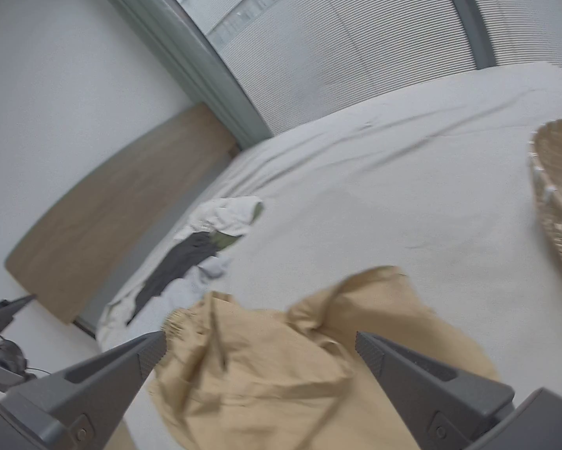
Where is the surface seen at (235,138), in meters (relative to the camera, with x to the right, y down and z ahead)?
(-0.329, -0.640, 1.416)

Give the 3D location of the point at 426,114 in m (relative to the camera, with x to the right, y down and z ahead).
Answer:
(0.427, -0.318, 0.485)

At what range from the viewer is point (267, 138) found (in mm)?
1347

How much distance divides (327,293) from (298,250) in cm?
16.9

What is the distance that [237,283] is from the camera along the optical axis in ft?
1.290

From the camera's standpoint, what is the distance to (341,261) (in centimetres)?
30.4

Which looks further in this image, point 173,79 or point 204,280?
point 173,79

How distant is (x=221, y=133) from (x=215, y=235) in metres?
1.041

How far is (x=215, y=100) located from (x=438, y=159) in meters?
1.322

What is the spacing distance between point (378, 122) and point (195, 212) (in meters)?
0.692

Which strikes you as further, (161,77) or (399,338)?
(161,77)

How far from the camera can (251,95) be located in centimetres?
124.7

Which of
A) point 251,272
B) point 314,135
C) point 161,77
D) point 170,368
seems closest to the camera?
point 170,368

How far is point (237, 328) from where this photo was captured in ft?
0.698

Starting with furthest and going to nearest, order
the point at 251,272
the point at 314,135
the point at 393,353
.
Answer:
1. the point at 314,135
2. the point at 251,272
3. the point at 393,353

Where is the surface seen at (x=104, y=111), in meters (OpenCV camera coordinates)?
(-0.948, -0.642, 0.781)

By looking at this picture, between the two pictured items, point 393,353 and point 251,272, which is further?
point 251,272

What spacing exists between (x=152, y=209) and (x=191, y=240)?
20.69 inches

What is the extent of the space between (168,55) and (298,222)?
4.913ft

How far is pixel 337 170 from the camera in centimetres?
51.0

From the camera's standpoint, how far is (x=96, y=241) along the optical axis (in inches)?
26.81

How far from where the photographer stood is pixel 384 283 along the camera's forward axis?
18.6 centimetres

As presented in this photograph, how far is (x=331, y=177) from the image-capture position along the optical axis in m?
0.498
